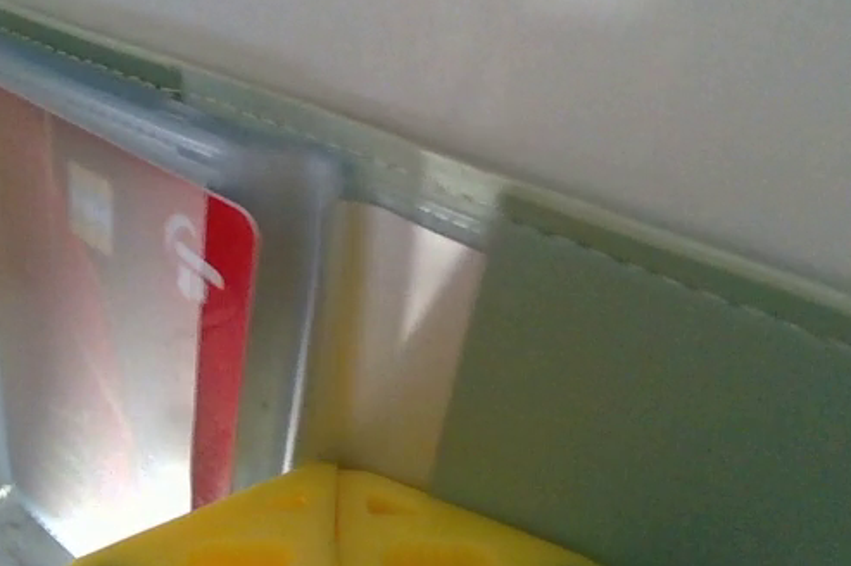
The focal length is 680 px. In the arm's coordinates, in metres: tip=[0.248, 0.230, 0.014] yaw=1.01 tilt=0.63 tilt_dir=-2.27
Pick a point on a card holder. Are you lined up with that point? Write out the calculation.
Card holder: at (646, 425)
Where the gripper would land if lowered vertically: (345, 496)
Offset right in the picture ≈ 0.036 m
Offset up in the picture ≈ 0.027 m
Picture right, in the arm's axes = (cos(yaw), sin(yaw)) = (cos(1.01), sin(1.01)) = (0.532, 0.847)
Picture up, in the arm's axes = (-sin(yaw), cos(yaw)) = (-0.847, 0.532)
Move = offset right × picture right + offset up × picture up = 0.036 × (0.532, 0.847) + 0.027 × (-0.847, 0.532) = (-0.004, 0.045) m
New position = tip + move = (0.248, 0.230) + (-0.004, 0.045) = (0.244, 0.275) m
Distance to move = √((-0.004)² + 0.045²) = 0.045 m
Lined up (within 0.02 m)? 0.045 ≥ 0.02, so no
